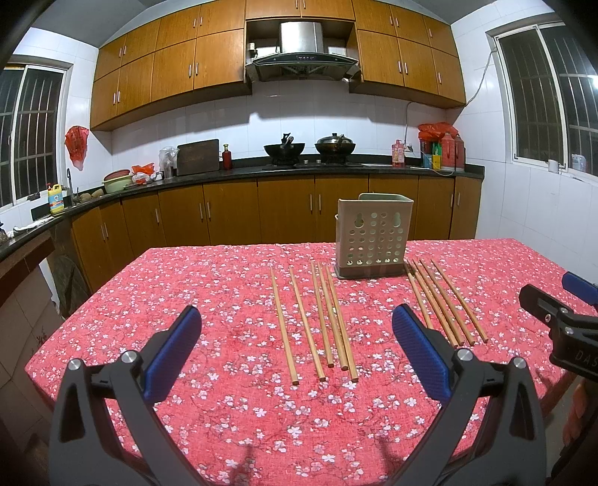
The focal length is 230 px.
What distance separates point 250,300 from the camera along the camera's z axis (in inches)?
13.85

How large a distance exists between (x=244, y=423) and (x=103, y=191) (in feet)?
8.03

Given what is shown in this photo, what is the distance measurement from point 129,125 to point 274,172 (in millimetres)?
1798

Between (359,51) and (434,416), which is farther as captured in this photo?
(359,51)

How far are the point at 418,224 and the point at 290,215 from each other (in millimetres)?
997

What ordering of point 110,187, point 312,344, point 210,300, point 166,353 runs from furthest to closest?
point 110,187
point 210,300
point 312,344
point 166,353

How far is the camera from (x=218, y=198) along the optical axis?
1471 millimetres

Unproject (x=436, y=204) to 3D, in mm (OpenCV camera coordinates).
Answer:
(1104, -313, 1575)

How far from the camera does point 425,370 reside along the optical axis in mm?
72

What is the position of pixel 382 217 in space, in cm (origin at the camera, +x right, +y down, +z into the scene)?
(14.1, -4.4, 36.4)

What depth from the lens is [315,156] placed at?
6.374 ft

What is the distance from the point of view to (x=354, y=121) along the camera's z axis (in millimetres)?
1849

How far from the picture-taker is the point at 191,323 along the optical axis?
0.10 meters

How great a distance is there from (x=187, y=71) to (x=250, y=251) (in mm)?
1747

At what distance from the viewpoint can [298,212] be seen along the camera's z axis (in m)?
1.55

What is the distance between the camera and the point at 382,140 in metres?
1.92

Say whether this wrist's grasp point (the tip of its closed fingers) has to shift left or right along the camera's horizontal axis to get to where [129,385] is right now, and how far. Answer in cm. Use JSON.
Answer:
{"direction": "left", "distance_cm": 5.4}

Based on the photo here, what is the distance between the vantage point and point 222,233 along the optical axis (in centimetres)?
156.5

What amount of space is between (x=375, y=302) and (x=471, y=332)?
16.0 centimetres

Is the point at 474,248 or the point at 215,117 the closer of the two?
the point at 474,248

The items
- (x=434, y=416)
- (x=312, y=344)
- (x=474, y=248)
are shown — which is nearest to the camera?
(x=434, y=416)

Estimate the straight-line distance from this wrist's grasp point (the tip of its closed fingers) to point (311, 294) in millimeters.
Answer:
242

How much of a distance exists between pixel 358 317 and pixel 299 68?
73.11 inches

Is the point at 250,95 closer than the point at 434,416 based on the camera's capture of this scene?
No

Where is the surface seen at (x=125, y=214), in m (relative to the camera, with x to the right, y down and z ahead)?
(-1.380, -0.239, 1.442)

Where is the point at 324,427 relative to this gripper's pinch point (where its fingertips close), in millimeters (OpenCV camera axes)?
(23, 128, 24)

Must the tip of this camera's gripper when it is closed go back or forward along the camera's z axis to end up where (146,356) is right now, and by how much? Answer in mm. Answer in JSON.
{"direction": "back", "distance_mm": 66}
